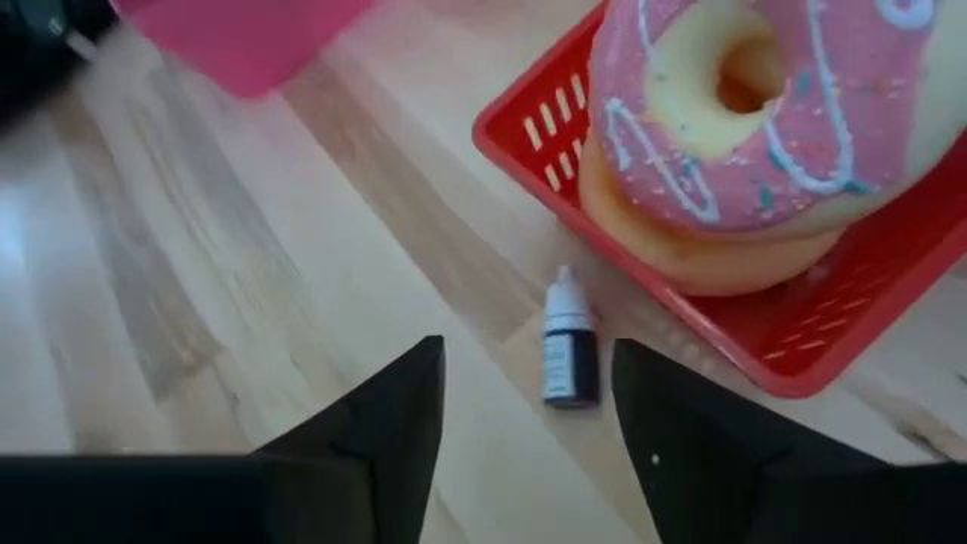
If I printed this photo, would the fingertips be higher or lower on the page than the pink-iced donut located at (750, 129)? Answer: Lower
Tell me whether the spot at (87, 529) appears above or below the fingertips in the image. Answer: Below
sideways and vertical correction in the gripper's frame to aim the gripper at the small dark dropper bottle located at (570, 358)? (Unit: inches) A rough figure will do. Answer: Right 1 in, then down 1 in
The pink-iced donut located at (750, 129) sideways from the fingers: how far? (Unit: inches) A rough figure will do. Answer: Right 2 in
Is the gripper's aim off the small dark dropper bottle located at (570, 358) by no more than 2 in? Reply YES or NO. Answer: YES
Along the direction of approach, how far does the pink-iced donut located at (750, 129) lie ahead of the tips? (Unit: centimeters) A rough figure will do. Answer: About 2 cm
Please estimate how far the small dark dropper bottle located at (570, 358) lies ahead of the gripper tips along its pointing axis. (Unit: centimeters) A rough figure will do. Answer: About 4 cm
